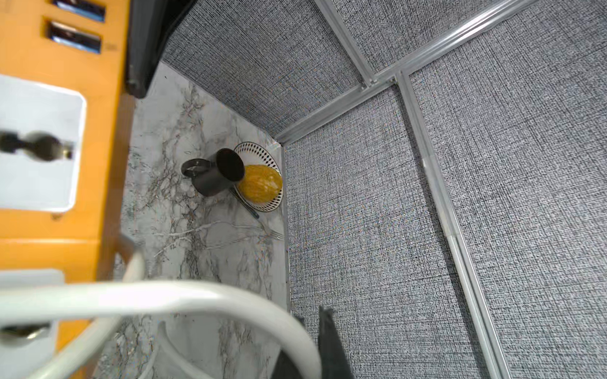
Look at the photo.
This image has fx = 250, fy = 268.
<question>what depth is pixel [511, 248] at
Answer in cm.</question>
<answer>47.3cm.</answer>
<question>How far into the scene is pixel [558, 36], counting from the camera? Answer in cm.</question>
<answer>53.7cm.</answer>
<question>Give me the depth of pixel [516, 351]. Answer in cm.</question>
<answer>41.3cm.</answer>
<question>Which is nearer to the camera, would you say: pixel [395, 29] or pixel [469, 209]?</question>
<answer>Pixel [469, 209].</answer>
